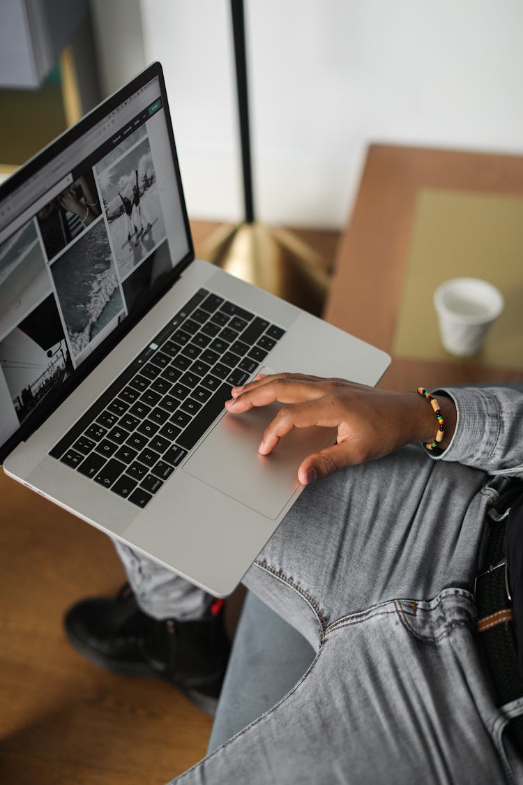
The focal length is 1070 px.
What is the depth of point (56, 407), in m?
1.116
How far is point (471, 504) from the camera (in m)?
1.143
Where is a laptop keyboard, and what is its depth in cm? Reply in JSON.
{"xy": [167, 397], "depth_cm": 115.4}
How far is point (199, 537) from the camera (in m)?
1.066
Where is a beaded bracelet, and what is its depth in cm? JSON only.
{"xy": [437, 416], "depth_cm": 115.2}
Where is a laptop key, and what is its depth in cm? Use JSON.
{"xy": [205, 418], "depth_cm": 115.1}
